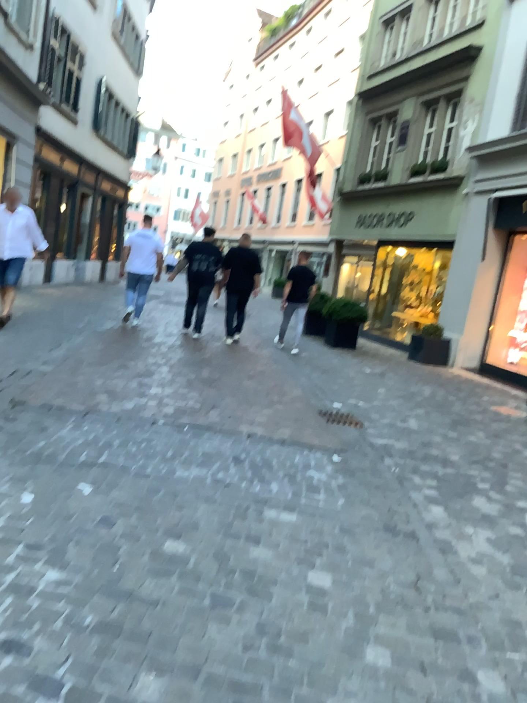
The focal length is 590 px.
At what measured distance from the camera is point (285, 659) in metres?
1.96

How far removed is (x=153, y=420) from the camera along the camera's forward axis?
4555 mm

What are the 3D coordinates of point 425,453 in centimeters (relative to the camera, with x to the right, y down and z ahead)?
(139, 93, 498)

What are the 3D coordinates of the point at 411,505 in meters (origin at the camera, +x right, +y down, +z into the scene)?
(0.95, 1.02, 3.71)

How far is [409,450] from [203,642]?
11.0ft

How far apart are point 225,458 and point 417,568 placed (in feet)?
4.91

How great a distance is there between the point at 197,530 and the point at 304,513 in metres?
0.71

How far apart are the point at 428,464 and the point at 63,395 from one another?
302cm

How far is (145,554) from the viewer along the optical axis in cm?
245

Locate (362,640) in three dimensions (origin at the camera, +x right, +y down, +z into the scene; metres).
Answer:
(0.37, 1.09, 2.15)

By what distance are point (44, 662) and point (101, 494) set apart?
1.28 m

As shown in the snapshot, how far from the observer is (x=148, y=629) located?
1975 millimetres

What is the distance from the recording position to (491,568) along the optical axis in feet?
9.75

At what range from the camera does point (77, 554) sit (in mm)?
2361

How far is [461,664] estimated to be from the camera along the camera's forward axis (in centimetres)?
212

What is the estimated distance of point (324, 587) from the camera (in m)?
2.47

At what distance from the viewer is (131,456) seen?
365 centimetres
